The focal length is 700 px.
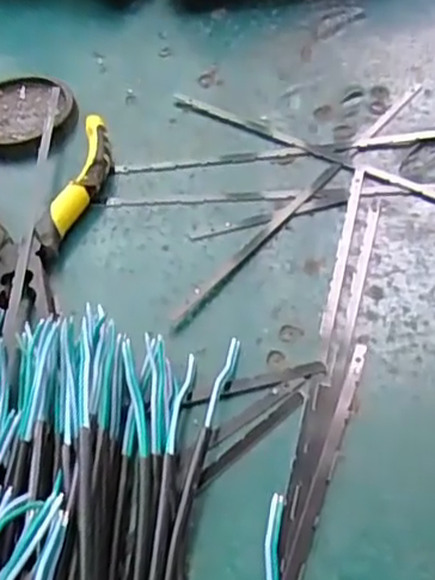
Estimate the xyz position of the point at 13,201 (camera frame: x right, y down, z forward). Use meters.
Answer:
(-0.111, -0.048, 0.376)

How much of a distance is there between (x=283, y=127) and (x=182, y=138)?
5.8 centimetres

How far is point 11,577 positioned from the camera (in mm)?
218

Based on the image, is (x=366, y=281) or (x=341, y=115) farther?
(x=341, y=115)

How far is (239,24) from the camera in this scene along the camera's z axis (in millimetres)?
451

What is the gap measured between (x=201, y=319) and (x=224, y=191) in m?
0.079

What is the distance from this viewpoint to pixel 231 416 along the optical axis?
0.288 meters

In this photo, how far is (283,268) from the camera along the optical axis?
33.2 centimetres

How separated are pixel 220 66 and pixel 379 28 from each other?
4.16 inches

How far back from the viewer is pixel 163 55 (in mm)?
437

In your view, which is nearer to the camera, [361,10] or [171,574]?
[171,574]

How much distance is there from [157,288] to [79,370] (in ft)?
0.205

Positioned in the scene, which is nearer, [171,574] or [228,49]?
[171,574]

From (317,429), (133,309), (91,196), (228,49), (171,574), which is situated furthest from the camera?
(228,49)

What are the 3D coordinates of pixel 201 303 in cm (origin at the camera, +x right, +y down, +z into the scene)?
(-0.7, 0.6, 32.4)

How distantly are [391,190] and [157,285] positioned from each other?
0.426ft

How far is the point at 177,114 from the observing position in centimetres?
40.3

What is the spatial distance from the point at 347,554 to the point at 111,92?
289mm

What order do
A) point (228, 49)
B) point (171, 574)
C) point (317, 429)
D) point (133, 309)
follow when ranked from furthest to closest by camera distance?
point (228, 49)
point (133, 309)
point (317, 429)
point (171, 574)

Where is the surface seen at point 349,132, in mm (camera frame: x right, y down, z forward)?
(73, -87, 384)

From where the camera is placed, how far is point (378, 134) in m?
0.385

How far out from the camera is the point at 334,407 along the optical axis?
286 millimetres

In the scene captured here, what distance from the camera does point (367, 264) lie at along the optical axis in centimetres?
32.8
